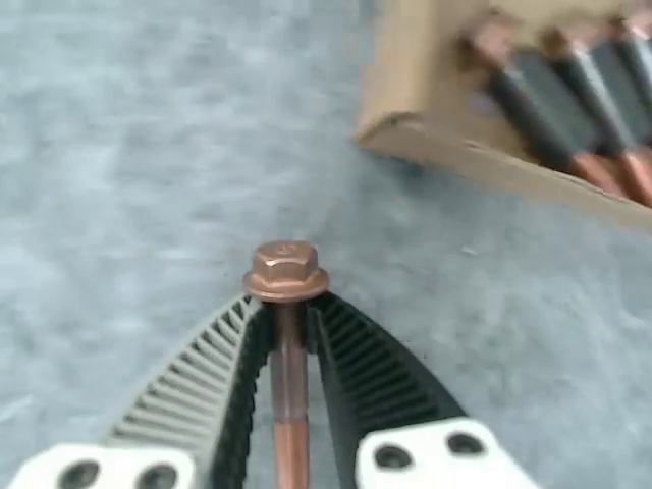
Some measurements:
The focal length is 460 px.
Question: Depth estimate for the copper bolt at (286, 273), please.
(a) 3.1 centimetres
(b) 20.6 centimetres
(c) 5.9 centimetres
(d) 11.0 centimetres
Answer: d

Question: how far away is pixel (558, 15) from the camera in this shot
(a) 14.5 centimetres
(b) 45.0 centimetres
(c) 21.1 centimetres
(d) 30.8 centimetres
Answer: a

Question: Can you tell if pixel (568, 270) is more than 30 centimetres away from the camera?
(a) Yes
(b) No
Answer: b

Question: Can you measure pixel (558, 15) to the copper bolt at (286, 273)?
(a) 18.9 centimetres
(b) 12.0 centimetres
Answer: b

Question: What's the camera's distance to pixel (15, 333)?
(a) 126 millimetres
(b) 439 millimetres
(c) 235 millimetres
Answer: a

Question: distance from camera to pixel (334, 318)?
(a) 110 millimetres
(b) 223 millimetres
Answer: a

